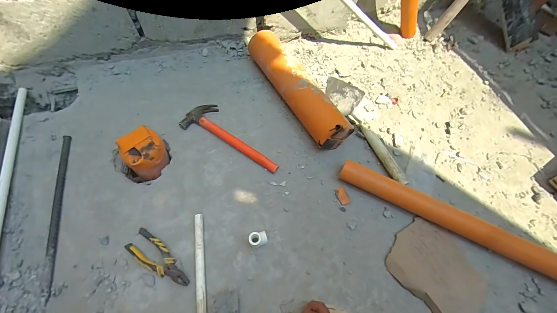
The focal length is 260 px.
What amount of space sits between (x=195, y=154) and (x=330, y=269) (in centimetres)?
47.5

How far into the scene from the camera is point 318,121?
714mm

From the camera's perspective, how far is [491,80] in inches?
35.83

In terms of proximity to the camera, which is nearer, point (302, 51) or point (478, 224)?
point (478, 224)

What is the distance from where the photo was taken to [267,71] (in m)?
0.822

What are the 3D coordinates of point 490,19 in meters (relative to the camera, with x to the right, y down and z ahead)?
(0.828, -0.536, 1.029)

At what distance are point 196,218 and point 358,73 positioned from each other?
0.695 metres

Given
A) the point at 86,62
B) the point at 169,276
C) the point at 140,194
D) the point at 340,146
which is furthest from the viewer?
the point at 86,62

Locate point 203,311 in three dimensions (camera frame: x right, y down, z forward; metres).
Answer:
(-0.162, 0.335, 0.568)

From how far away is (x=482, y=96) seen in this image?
2.811ft

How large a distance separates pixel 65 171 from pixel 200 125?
1.210 ft

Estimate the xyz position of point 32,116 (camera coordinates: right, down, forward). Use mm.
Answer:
(-723, -116, 774)

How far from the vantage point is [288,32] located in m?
0.923

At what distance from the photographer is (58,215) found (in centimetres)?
65.7

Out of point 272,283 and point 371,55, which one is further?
point 371,55

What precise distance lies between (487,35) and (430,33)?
0.215 meters

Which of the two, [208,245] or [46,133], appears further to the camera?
[46,133]

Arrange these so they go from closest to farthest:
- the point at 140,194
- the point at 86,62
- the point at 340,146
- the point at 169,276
the point at 169,276, the point at 140,194, the point at 340,146, the point at 86,62

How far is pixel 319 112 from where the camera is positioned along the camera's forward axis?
2.351ft

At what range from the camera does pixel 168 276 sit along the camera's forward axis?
0.602 meters

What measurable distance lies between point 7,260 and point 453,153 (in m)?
1.164

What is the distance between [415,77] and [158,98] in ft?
2.810

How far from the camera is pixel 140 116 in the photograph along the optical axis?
0.814 meters
